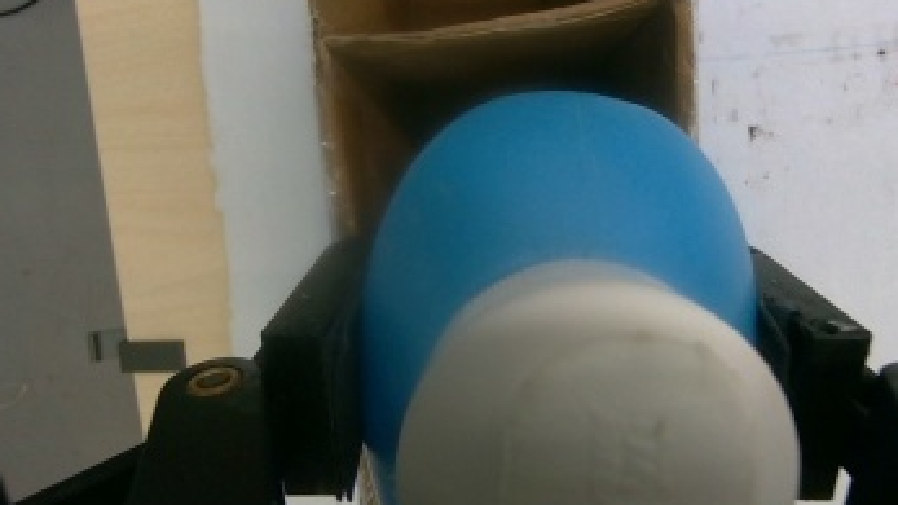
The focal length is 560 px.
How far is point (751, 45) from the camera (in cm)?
29.8
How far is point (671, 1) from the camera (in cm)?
14.4
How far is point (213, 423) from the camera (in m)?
0.061
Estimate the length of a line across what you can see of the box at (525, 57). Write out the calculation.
Actual size ≈ 9.8 cm
Edges: (319, 79), (693, 41)
Apparent size = √((693 − 319)² + (79 − 41)²) = 376 px
